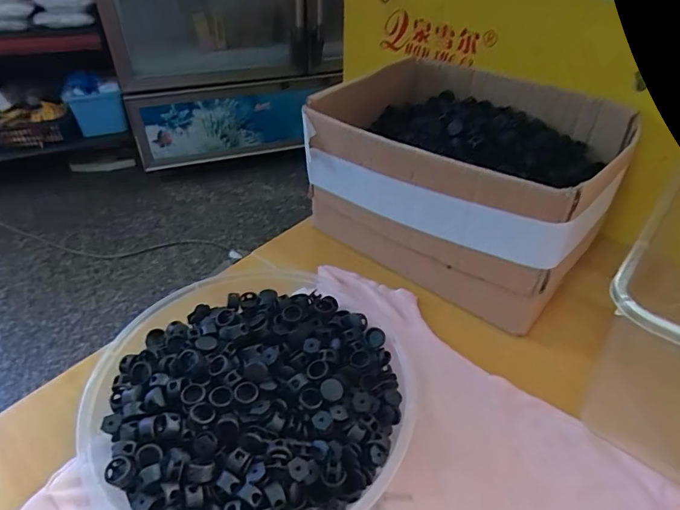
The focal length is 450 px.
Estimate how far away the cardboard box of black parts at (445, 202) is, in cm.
49.1
